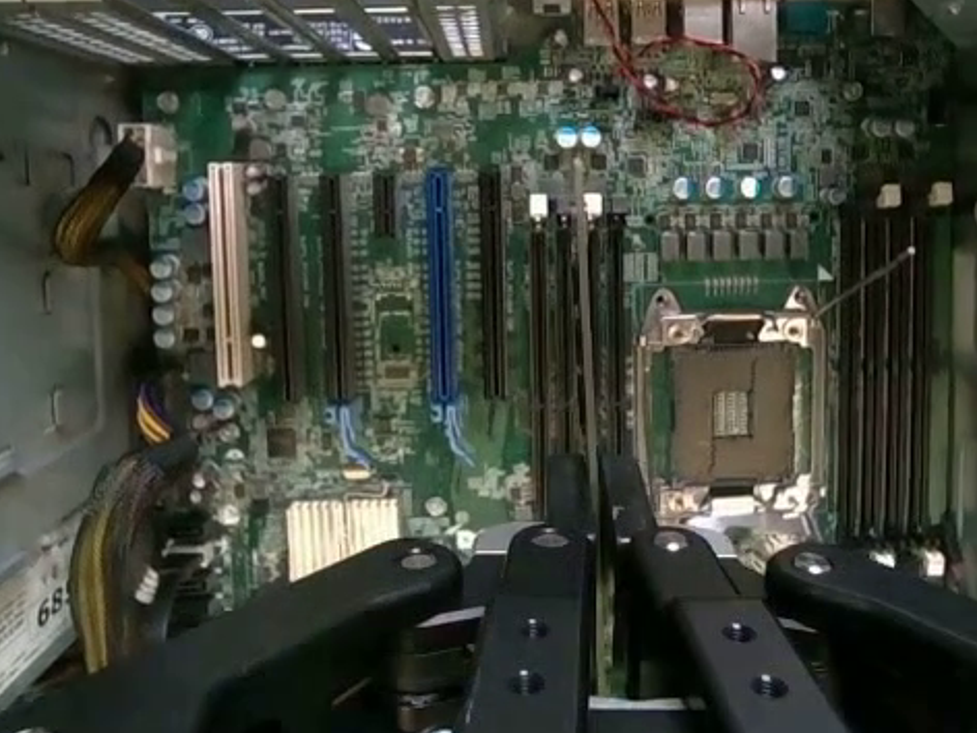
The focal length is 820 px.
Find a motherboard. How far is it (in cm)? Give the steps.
Location: (431, 272)
Edge pixels: (156, 344), (841, 261)
Size in pixels = √((841 − 156)² + (344 − 261)²) = 690 px
True size ≈ 27.5 cm
Distance from the camera = focal length × true size / size in pixels = 820 × 27.5 / 690 = 32.7 cm
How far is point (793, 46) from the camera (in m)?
0.32
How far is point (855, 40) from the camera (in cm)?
32.5
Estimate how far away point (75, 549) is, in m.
0.24
